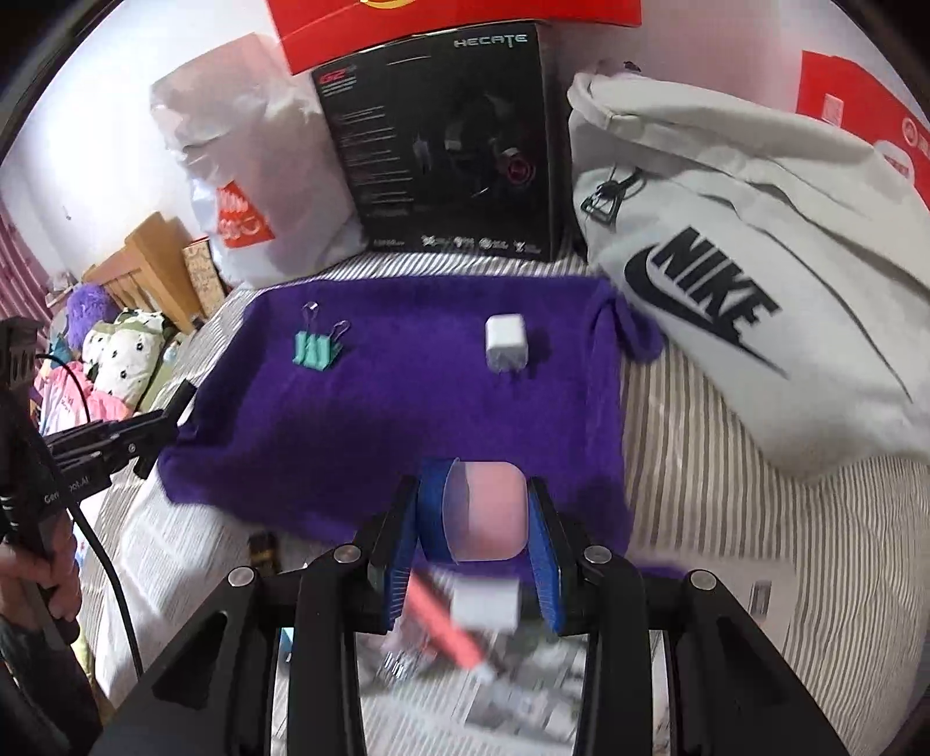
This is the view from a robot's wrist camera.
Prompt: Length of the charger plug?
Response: ~1.6 in

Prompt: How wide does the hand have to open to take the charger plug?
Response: ~1.1 in

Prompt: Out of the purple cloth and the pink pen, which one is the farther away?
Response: The purple cloth

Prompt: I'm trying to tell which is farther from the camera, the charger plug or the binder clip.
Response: The binder clip

